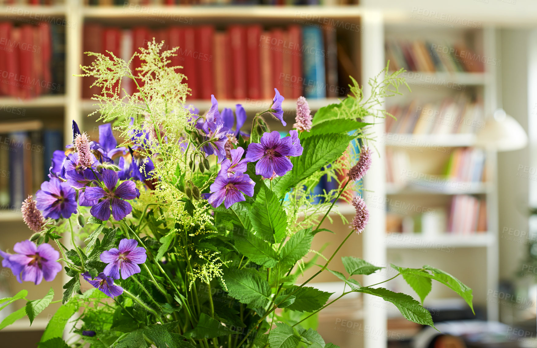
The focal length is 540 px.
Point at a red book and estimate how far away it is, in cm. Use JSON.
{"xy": [87, 59], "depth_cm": 178.0}
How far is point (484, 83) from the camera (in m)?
2.46
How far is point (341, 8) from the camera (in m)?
1.81
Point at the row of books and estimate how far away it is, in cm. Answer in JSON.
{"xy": [233, 58], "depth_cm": 182.2}
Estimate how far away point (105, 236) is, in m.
0.77
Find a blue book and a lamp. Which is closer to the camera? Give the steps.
Blue book: at (313, 63), depth ≈ 180.4 cm
Lamp: at (502, 133), depth ≈ 220.3 cm
Depths: 180.4 < 220.3
Closer: blue book
